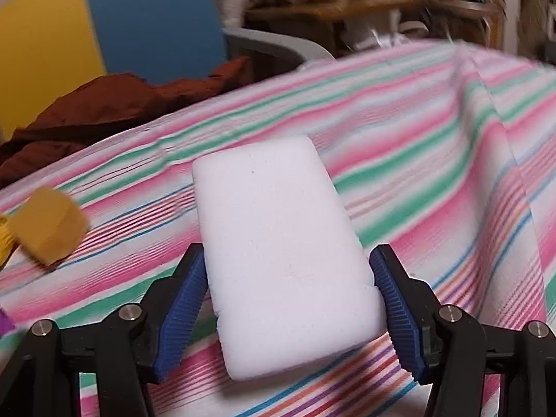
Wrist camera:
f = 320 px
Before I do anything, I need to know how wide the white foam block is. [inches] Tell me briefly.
Best guess: 2 inches.
